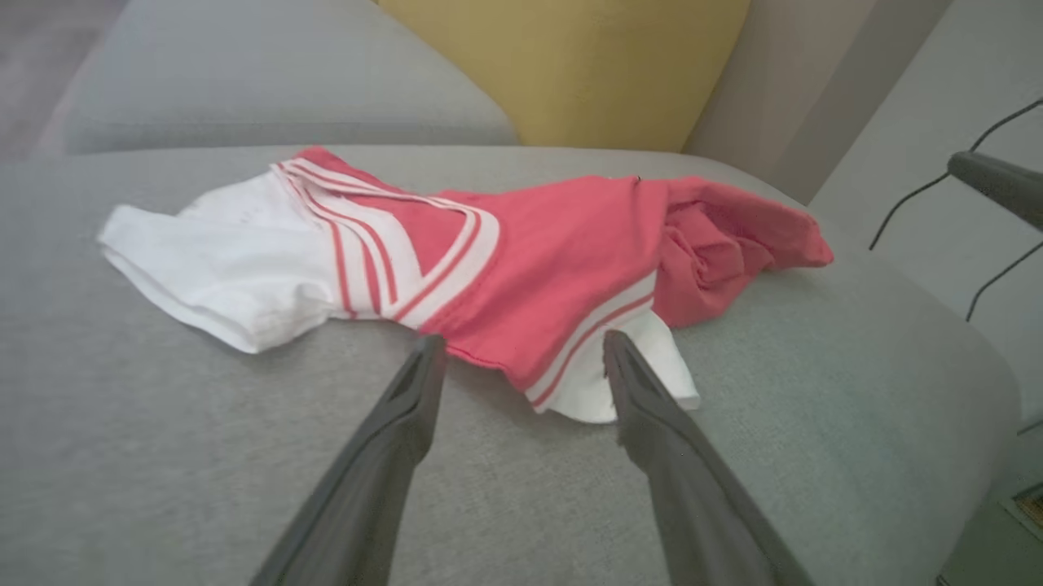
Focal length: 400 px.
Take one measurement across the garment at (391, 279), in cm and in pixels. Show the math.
True size ≈ 35.1 cm
Edges: (106, 257), (726, 306)
Size in the image = √((726 − 106)² + (306 − 257)²) = 622 px
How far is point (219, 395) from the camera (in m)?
0.157
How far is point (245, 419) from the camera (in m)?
0.154
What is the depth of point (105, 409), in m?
0.143
